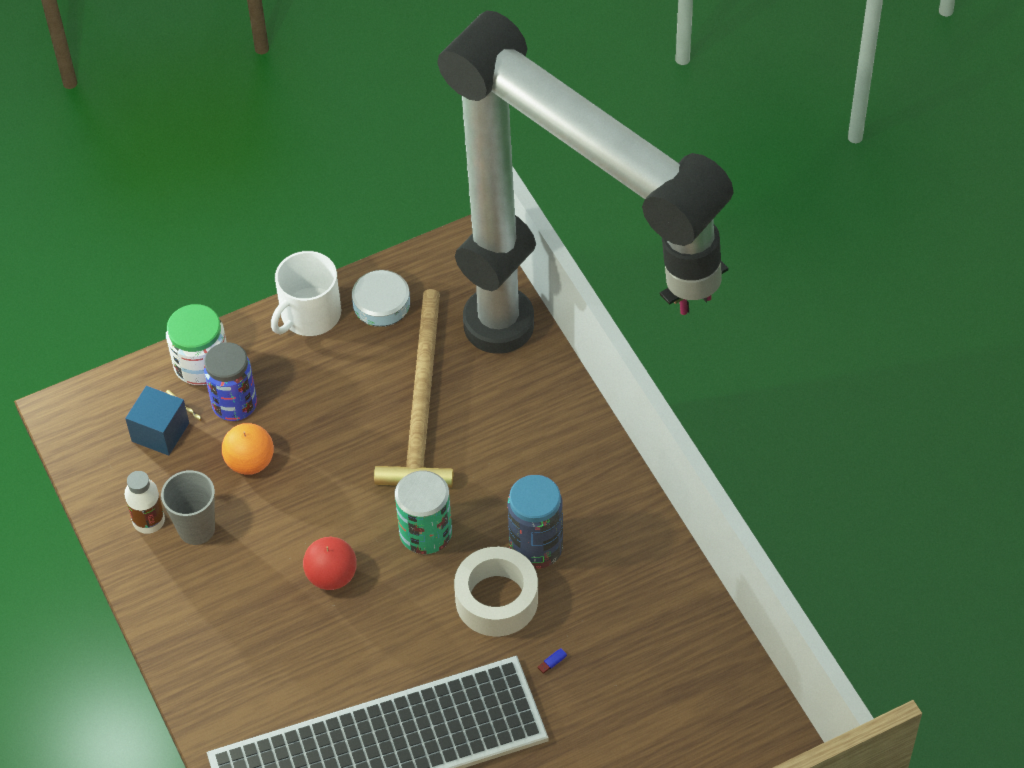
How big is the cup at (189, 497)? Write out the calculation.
Physical size: about 10.2 cm
Opposite edges: (177, 473), (210, 537)
Size in the image = sqrt((210 - 177)^2 + (537 - 473)^2) = 72 px
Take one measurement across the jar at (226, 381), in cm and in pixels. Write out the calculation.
Physical size: about 6.4 cm
Opposite edges: (208, 386), (252, 376)
Size in the image = sqrt((252 - 208)^2 + (386 - 376)^2) = 45 px
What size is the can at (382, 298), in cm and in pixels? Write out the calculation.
Physical size: about 8.4 cm
Opposite edges: (352, 298), (409, 298)
Size in the image = 409 - 352 = 57 px
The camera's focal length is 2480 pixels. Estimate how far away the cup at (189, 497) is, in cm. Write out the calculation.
Depth = focal length * physical size / size in the image = 2480 * 10.2 / 72 = 351.3 cm
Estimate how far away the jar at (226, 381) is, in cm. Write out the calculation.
Depth = focal length * physical size / size in the image = 2480 * 6.4 / 45 = 352.7 cm
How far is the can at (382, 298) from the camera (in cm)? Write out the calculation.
Depth = focal length * physical size / size in the image = 2480 * 8.4 / 57 = 365.5 cm
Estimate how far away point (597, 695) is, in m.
3.327
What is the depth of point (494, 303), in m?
3.576
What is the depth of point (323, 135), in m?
4.750
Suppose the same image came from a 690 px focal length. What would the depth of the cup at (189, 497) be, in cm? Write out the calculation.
Depth = focal length * physical size / size in the image = 690 * 10.2 / 72 = 97.7 cm
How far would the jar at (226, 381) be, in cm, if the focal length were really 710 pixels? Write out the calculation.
Depth = focal length * physical size / size in the image = 710 * 6.4 / 45 = 101.0 cm
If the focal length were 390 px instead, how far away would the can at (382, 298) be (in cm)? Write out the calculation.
Depth = focal length * physical size / size in the image = 390 * 8.4 / 57 = 57.5 cm
